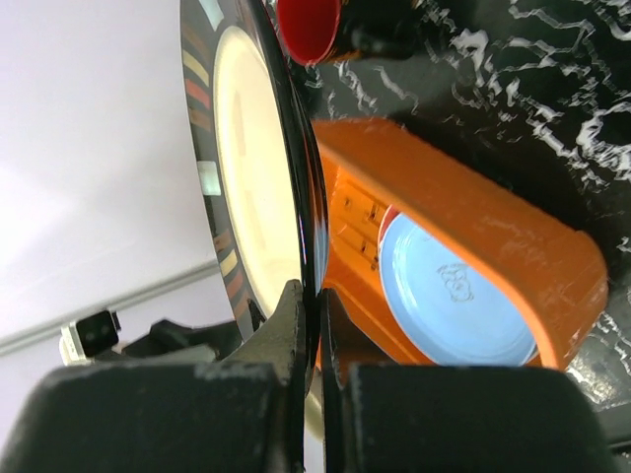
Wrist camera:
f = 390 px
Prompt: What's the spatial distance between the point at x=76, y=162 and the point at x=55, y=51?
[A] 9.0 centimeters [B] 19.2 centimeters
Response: B

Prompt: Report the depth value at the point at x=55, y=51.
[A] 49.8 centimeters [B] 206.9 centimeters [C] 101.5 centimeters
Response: A

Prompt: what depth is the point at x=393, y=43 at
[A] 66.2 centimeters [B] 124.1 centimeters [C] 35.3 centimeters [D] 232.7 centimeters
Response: C

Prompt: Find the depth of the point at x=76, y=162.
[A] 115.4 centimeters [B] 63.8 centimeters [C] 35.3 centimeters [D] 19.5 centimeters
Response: B

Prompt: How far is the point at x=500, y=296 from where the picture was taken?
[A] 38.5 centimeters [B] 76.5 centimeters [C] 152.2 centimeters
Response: A

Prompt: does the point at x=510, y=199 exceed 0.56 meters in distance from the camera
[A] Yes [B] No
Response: B

